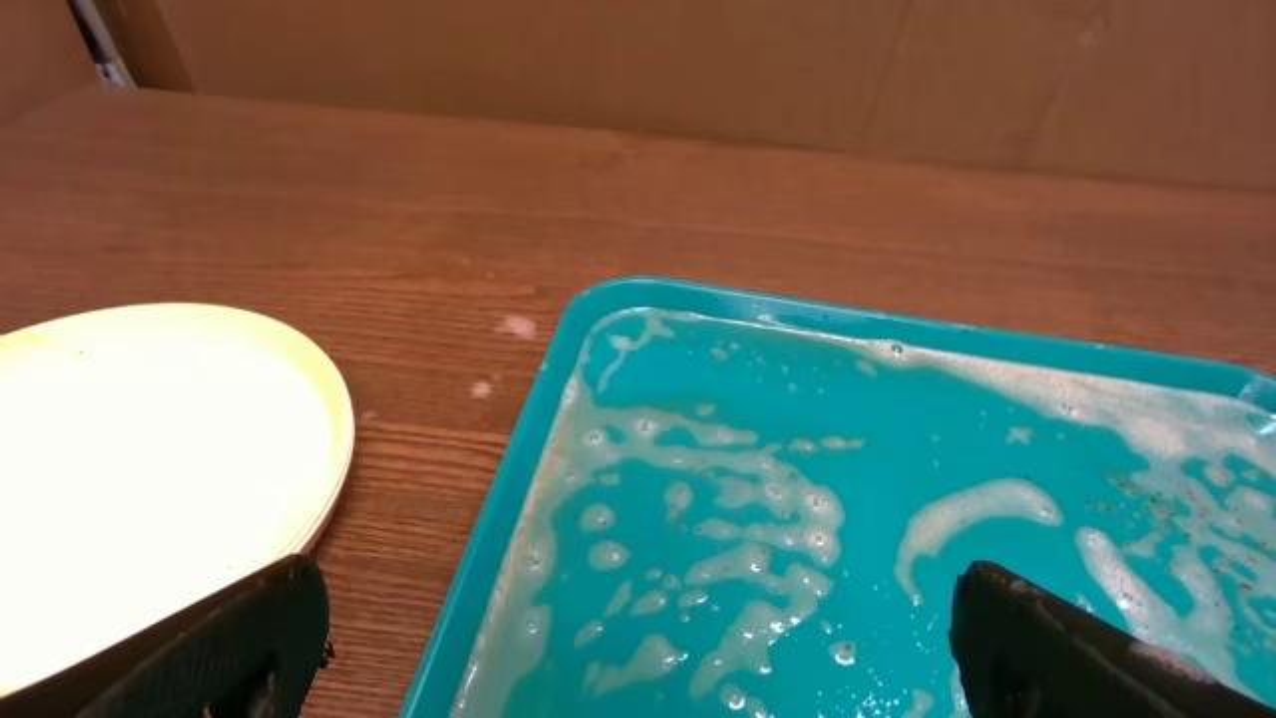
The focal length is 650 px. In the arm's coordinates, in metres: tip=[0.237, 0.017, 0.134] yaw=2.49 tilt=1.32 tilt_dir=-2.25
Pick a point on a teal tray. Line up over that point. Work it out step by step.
Teal tray: pixel (782, 451)
Spot straight below the gripper: below the picture
Offset right in the picture ≈ 0.079 m
Offset up in the picture ≈ 0.151 m
Picture right, in the arm's axes = (cos(yaw), sin(yaw)) = (cos(2.49), sin(2.49)) = (-0.795, 0.606)
Picture up, in the arm's axes = (-sin(yaw), cos(yaw)) = (-0.606, -0.795)
Move = offset right × picture right + offset up × picture up = 0.079 × (-0.795, 0.606) + 0.151 × (-0.606, -0.795) = (-0.154, -0.072) m
Goal = tip + move = (0.237, 0.017) + (-0.154, -0.072) = (0.083, -0.055) m
Distance to move = √((-0.154)² + (-0.072)²) = 0.170 m
Lined up before moving (within 0.02 m)? 0.170 ≥ 0.02, so no
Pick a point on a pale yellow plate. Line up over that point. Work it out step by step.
Pale yellow plate: pixel (180, 417)
Spot straight below the gripper: below the picture
Offset right in the picture ≈ -0.197 m
Offset up in the picture ≈ 0.153 m
Picture right, in the arm's axes = (cos(yaw), sin(yaw)) = (cos(2.49), sin(2.49)) = (-0.795, 0.606)
Picture up, in the arm's axes = (-sin(yaw), cos(yaw)) = (-0.606, -0.795)
Move = offset right × picture right + offset up × picture up = -0.197 × (-0.795, 0.606) + 0.153 × (-0.606, -0.795) = (0.064, -0.241) m
Goal = tip + move = (0.237, 0.017) + (0.064, -0.241) = (0.301, -0.224) m
Distance to move = √(0.064² + (-0.241)²) = 0.249 m
Lined up before moving (within 0.02 m)? 0.249 ≥ 0.02, so no
